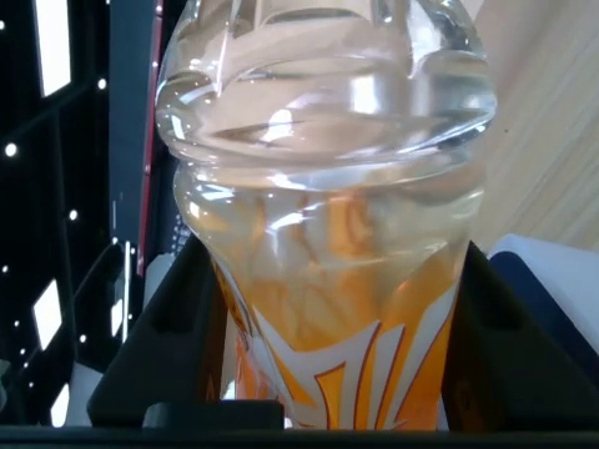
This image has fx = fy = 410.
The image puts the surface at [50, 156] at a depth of 2729 mm.
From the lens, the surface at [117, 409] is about 64 mm away.
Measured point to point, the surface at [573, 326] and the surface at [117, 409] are 116 mm apart.
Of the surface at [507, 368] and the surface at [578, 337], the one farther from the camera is the surface at [578, 337].
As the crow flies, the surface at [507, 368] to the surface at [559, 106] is 237 mm.
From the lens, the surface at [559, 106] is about 247 mm away.
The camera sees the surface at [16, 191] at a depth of 2563 mm.
